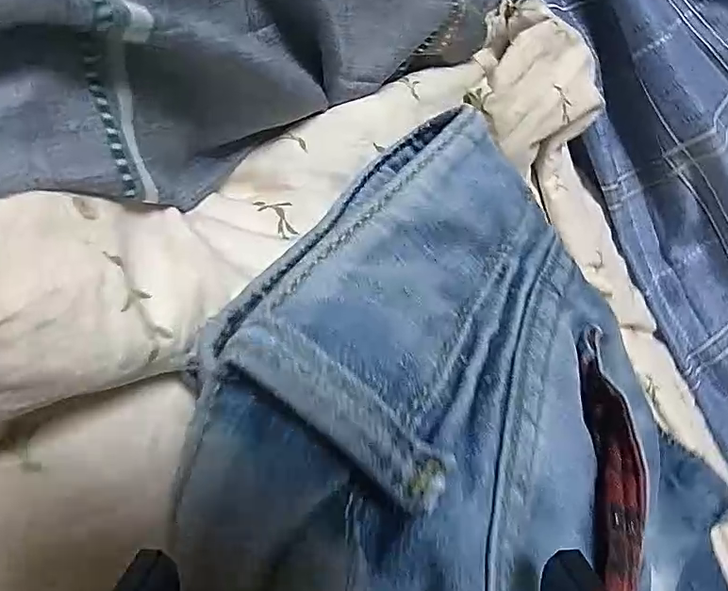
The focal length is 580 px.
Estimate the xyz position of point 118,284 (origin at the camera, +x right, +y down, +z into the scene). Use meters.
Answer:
(-0.054, -0.004, 0.121)

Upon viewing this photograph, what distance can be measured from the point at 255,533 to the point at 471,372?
0.204 ft

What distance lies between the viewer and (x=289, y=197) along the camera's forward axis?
7.37 inches

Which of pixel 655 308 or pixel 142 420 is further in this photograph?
pixel 655 308

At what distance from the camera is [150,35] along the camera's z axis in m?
0.142

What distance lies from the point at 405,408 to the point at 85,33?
118mm

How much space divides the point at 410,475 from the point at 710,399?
414 mm

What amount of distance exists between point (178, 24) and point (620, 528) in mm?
192

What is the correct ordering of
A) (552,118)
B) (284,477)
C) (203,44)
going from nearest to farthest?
(284,477), (203,44), (552,118)

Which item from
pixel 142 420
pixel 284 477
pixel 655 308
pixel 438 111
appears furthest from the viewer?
pixel 655 308

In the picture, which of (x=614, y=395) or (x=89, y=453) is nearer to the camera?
(x=89, y=453)

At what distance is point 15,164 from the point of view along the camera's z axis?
0.351ft

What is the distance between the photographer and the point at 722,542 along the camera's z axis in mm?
343

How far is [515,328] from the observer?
153mm

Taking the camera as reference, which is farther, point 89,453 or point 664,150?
point 664,150

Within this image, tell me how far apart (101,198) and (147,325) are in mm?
33

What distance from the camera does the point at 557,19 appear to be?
310mm

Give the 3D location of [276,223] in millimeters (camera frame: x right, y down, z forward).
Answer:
(-26, -22, 176)

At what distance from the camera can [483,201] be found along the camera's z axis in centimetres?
17.5

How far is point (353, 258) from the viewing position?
13.6 cm

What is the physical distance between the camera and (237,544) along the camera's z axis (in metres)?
0.108

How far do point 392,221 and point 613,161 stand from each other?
330mm

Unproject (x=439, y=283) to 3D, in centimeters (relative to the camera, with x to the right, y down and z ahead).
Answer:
(1.9, -0.3, 14.7)
